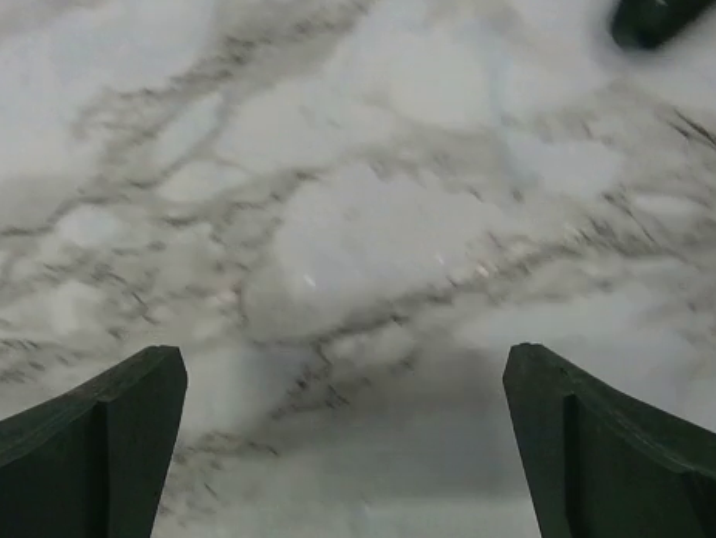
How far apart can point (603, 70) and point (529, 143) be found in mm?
31

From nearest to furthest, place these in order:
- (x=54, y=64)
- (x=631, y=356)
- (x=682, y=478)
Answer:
(x=682, y=478), (x=631, y=356), (x=54, y=64)

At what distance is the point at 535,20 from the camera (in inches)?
7.23

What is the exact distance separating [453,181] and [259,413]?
9.2 centimetres

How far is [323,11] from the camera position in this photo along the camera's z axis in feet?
0.627

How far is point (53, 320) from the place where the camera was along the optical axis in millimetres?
194

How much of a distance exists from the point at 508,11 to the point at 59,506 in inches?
6.83

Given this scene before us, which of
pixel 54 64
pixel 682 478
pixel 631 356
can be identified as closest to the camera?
pixel 682 478

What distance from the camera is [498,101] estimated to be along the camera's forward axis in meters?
0.183

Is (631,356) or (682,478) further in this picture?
(631,356)

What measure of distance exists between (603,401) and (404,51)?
0.127 meters

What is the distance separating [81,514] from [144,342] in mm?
96

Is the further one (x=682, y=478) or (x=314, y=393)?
(x=314, y=393)

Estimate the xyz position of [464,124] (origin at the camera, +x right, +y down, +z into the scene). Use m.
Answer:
(0.032, -0.044, 0.184)

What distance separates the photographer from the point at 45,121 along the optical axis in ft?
0.651

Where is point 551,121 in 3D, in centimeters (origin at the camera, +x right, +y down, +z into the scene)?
(5.8, -4.4, 18.1)

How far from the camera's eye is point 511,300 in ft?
0.587

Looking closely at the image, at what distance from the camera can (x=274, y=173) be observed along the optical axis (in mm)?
189

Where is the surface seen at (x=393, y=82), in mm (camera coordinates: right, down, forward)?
(11, -57, 187)

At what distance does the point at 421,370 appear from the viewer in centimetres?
18.0

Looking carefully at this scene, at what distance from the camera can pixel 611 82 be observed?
180 millimetres

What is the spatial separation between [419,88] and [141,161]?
0.090 meters
